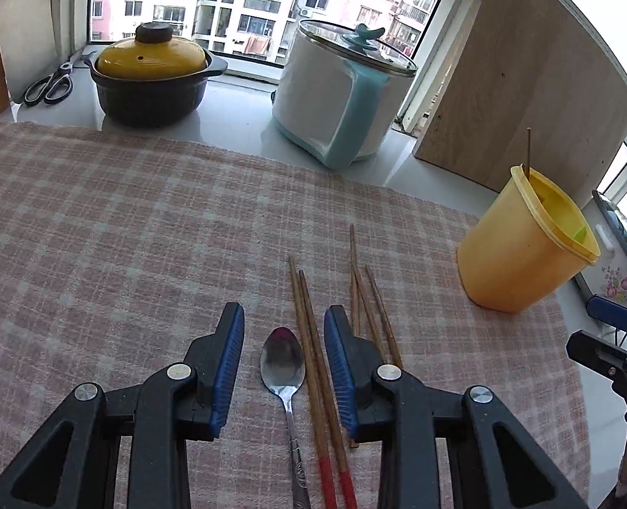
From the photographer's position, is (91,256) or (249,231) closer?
(91,256)

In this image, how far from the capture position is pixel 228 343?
0.096m

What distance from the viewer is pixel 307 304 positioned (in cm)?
25.7

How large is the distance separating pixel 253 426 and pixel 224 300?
0.101m

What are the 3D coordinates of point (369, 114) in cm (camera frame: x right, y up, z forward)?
(6.0, 14.2, 29.6)

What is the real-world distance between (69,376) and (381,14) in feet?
2.105

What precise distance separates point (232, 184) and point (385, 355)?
22.6 cm

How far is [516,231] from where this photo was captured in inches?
10.32

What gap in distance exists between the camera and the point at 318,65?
0.997ft

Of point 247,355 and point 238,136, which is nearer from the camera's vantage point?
point 247,355

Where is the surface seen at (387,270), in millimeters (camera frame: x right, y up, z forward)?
(76, -17, 316)

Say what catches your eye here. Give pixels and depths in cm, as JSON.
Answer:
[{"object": "white-and-teal cooker", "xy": [342, 97], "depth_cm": 31.0}, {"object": "steel spoon", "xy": [284, 373], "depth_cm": 21.5}, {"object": "counter", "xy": [231, 117], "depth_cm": 39.6}, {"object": "yellow lid", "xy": [153, 59], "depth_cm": 26.7}, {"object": "checked cloth", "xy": [78, 228], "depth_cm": 22.1}]

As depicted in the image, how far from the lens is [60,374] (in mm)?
154

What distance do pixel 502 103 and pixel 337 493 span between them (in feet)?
1.889

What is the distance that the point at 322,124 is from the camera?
1.133ft

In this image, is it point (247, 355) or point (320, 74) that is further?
point (320, 74)

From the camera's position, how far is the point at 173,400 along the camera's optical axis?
6.7cm

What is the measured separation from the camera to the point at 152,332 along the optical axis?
0.664ft
